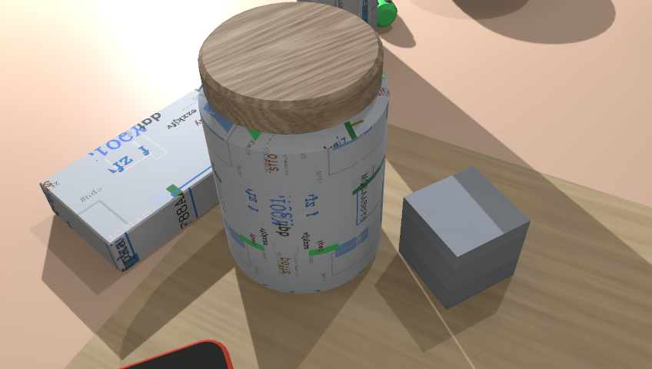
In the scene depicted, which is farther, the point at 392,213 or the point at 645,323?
the point at 392,213

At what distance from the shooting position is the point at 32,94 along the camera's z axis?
40.4 cm

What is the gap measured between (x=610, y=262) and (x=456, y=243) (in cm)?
9.2

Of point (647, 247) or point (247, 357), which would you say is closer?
point (247, 357)

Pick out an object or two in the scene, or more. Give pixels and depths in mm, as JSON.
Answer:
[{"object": "cube", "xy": [461, 236], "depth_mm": 261}]

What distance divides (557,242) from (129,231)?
20.7 centimetres

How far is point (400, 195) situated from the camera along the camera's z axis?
33.2 cm

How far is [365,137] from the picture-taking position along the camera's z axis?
230mm

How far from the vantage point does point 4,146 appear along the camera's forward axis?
1.208 ft

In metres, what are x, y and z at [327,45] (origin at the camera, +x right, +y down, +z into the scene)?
(0.001, -0.052, 0.233)

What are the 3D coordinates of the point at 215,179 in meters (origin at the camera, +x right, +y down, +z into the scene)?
(-0.046, -0.002, 0.261)

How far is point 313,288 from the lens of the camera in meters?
0.280

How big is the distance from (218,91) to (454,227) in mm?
115

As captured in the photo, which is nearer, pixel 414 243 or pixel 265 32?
pixel 265 32

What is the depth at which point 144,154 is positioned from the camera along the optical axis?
326 millimetres

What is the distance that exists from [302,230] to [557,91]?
0.734 ft

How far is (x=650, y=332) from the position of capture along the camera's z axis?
27.1cm

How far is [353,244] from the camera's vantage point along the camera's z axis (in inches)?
10.60
